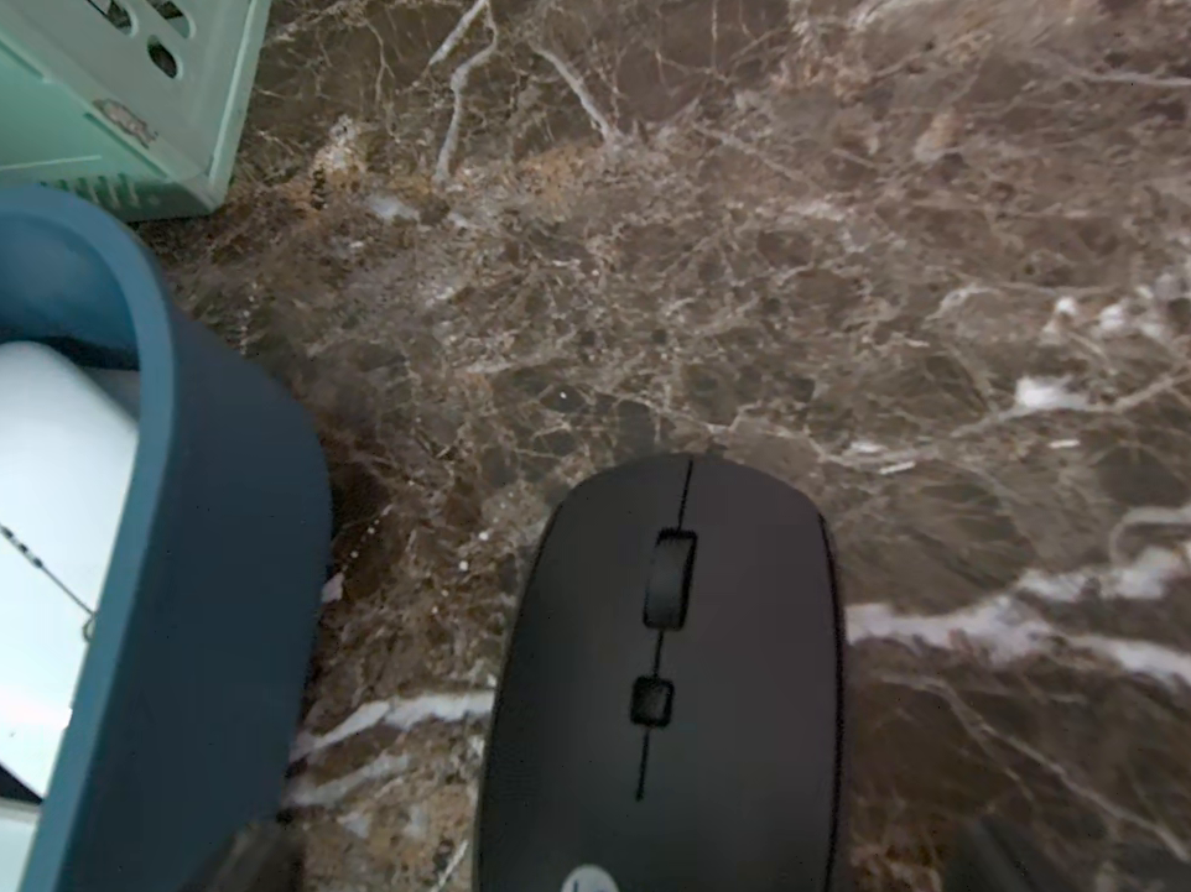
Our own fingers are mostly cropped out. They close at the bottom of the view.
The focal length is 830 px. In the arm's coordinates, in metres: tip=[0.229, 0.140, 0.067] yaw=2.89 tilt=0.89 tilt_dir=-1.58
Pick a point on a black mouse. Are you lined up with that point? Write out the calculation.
Black mouse: pixel (662, 851)
Going straight down, the gripper lands at: (666, 853)
Gap right in the picture ~ 0.000 m
Gap up in the picture ~ 0.000 m
Picture right, in the arm's axes = (cos(yaw), sin(yaw)) = (cos(2.89), sin(2.89)) = (-0.969, 0.249)
Picture up, in the arm's axes = (-sin(yaw), cos(yaw)) = (-0.249, -0.969)
Move = gap right * picture right + gap up * picture up = 0.000 * (-0.969, 0.249) + 0.000 * (-0.249, -0.969) = (0.000, 0.000) m
New position = tip + move = (0.229, 0.140) + (0.000, 0.000) = (0.229, 0.140) m
Distance to move = sqrt(0.000**2 + 0.000**2) = 0.000 m
Lined up (within 0.02 m)? 0.000 < 0.02, so yes
